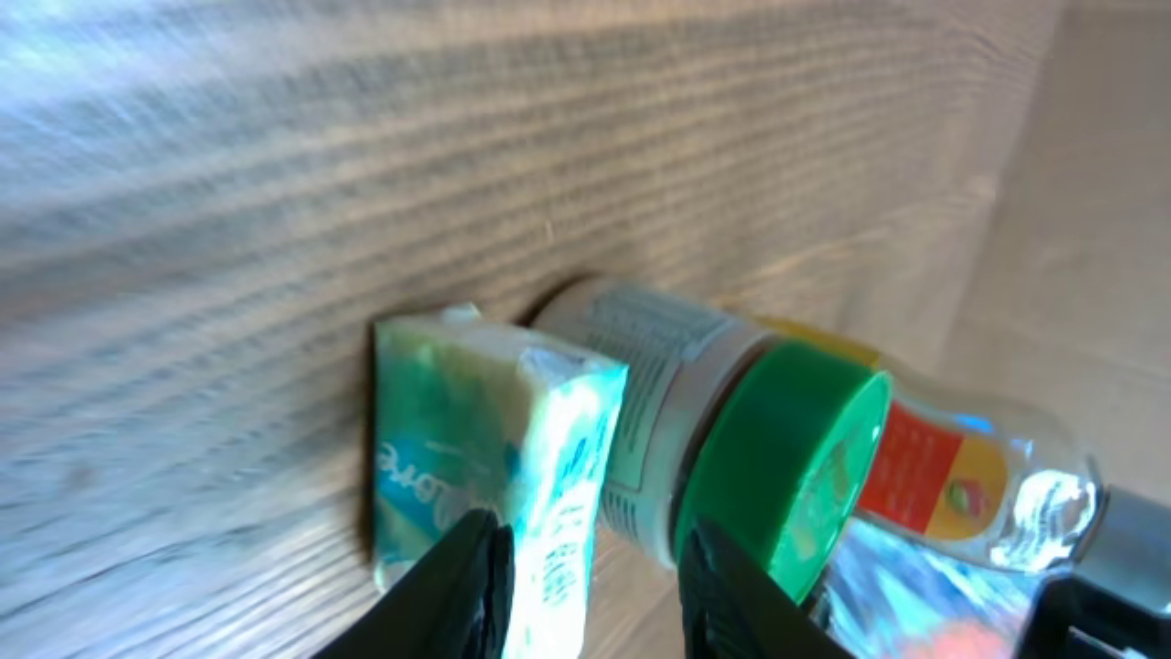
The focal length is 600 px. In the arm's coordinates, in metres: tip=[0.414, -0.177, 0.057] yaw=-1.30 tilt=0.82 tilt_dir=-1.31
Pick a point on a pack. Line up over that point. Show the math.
Pack: at (487, 440)
Going straight down, the gripper lands at: (470, 460)
Error right in the picture ≈ 0.003 m
Error up in the picture ≈ 0.003 m
Picture right, in the arm's axes = (cos(yaw), sin(yaw)) = (cos(-1.30), sin(-1.30)) = (0.267, -0.964)
Picture up, in the arm's axes = (-sin(yaw), cos(yaw)) = (0.964, 0.267)
Move = error right · picture right + error up · picture up = 0.003 · (0.267, -0.964) + 0.003 · (0.964, 0.267) = (0.004, -0.002) m
Goal = tip + move = (0.414, -0.177) + (0.004, -0.002) = (0.418, -0.179) m
Length of the move = √(0.004² + (-0.002)²) = 0.004 m
Already lined up (within 0.02 m)? 0.004 < 0.02, so yes
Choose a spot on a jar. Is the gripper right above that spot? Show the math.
Jar: at (734, 465)
Going straight down, the gripper lands at: (470, 460)
Error right in the picture ≈ 0.040 m
Error up in the picture ≈ -0.006 m
Picture right, in the arm's axes = (cos(yaw), sin(yaw)) = (cos(-1.30), sin(-1.30)) = (0.267, -0.964)
Picture up, in the arm's axes = (-sin(yaw), cos(yaw)) = (0.964, 0.267)
Move = error right · picture right + error up · picture up = 0.040 · (0.267, -0.964) + (-0.006) · (0.964, 0.267) = (0.005, -0.040) m
Goal = tip + move = (0.414, -0.177) + (0.005, -0.040) = (0.419, -0.217) m
Length of the move = √(0.005² + (-0.040)²) = 0.040 m
Lined up (within 0.02 m)? 0.040 ≥ 0.02, so no
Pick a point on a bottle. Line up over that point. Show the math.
Bottle: at (952, 486)
Going straight down, the gripper lands at: (470, 460)
Error right in the picture ≈ 0.141 m
Error up in the picture ≈ -0.058 m
Picture right, in the arm's axes = (cos(yaw), sin(yaw)) = (cos(-1.30), sin(-1.30)) = (0.267, -0.964)
Picture up, in the arm's axes = (-sin(yaw), cos(yaw)) = (0.964, 0.267)
Move = error right · picture right + error up · picture up = 0.141 · (0.267, -0.964) + (-0.058) · (0.964, 0.267) = (-0.018, -0.151) m
Goal = tip + move = (0.414, -0.177) + (-0.018, -0.151) = (0.396, -0.328) m
Length of the move = √((-0.018)² + (-0.151)²) = 0.152 m
Already lined up (within 0.02 m)? 0.152 ≥ 0.02, so no
